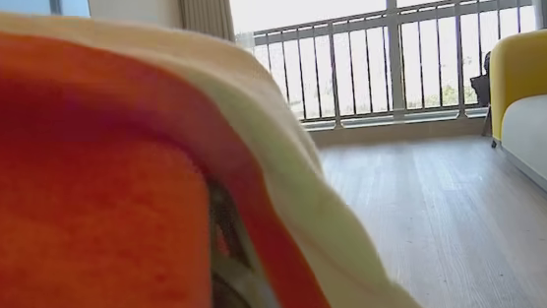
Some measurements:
What is the distance between the camera and the surface at [369, 160]? Round it.
3.0 meters
Let me know the depth of the surface at [194, 17]. Round it.
3.5 meters
How far from the camera would you say the surface at [521, 72] is? Round it.
2.5 meters
Tell me how far into the scene the surface at [444, 9] sits, measured from the camera. Round it.
3.4 meters
Please estimate how far the surface at [444, 9] lies from the surface at [369, 160]. Round it.
1.2 meters
